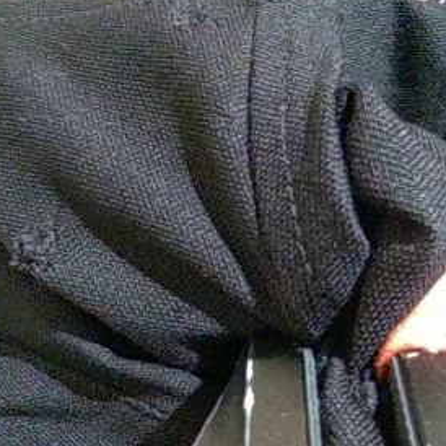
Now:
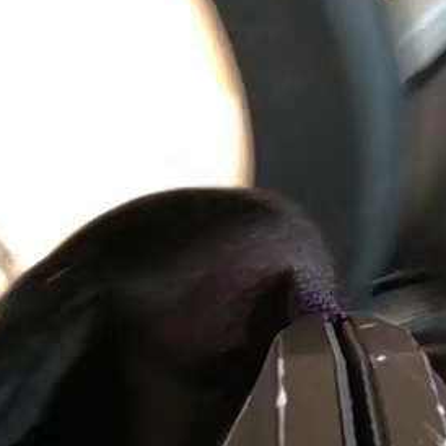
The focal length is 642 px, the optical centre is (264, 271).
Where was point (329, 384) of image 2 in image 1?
on the gripper
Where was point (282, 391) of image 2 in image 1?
on the gripper
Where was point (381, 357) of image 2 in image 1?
on the gripper
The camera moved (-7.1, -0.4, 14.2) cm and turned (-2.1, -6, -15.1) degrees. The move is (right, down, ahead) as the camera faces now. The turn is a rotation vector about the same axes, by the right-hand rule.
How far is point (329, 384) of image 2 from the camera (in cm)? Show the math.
Same point in image 1: it moves with the camera, so can't triangulate
Depth ≈ 6.6 cm
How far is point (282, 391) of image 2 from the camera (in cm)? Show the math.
Same point in image 1: it moves with the camera, so can't triangulate
Depth ≈ 6.6 cm
